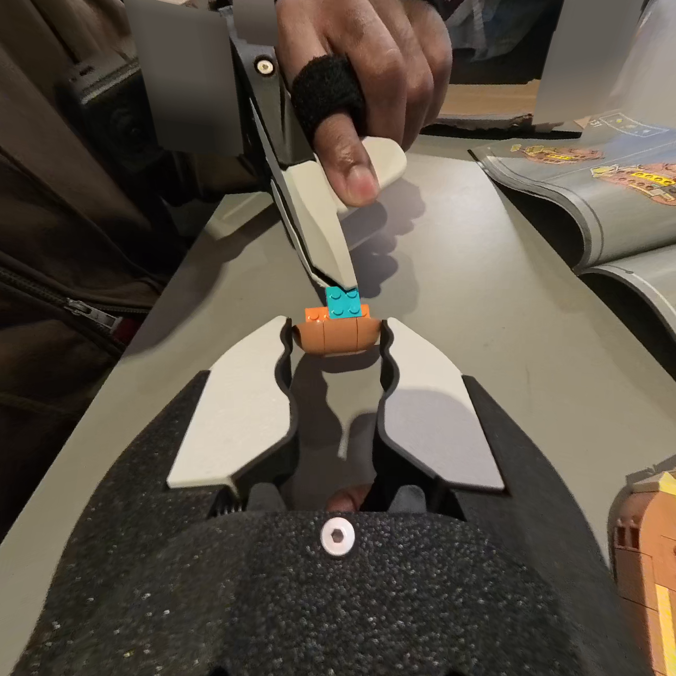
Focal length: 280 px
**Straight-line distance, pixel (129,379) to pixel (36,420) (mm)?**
54 millimeters

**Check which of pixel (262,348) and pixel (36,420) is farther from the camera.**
Pixel (36,420)

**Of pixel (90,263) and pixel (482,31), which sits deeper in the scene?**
Pixel (482,31)

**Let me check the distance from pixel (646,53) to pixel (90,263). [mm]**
587 millimeters

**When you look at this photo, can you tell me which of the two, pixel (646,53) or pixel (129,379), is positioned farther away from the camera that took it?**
Pixel (646,53)

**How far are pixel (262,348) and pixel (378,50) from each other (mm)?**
132 millimeters

